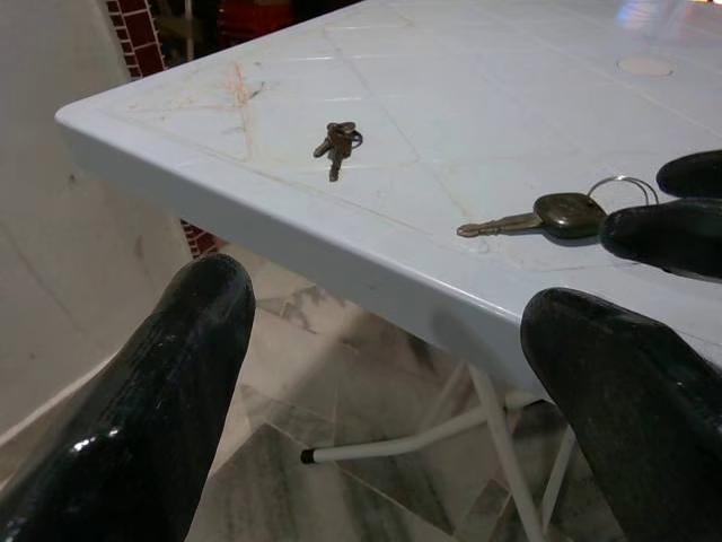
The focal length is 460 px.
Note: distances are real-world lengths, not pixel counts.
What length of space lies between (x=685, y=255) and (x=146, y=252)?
965mm

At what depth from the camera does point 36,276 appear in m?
0.794

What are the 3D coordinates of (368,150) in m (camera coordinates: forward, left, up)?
(0.314, -0.003, 0.081)

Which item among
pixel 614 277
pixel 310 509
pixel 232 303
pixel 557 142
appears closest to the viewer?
pixel 232 303

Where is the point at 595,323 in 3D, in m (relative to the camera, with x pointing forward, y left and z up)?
(0.080, -0.040, -0.010)

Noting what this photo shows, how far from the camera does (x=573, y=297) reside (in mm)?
91

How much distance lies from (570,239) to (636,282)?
39 millimetres

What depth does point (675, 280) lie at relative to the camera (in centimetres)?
21.7

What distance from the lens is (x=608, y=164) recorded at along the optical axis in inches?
11.84

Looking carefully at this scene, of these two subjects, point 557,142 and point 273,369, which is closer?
point 557,142

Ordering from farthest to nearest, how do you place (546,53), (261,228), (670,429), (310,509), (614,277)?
(310,509)
(546,53)
(261,228)
(614,277)
(670,429)

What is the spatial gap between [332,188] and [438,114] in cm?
13.2

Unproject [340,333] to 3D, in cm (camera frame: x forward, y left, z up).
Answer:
(110.1, 5.9, -15.6)

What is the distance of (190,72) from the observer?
1.417ft

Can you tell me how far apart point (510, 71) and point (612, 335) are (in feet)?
1.381

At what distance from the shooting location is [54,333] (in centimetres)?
85.0

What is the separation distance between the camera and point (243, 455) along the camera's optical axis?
890 millimetres

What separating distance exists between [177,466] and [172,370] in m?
0.014

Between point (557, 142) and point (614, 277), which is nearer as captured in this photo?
point (614, 277)

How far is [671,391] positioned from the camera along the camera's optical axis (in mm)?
63

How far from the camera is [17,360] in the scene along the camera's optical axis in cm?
81.8

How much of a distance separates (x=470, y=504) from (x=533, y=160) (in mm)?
734
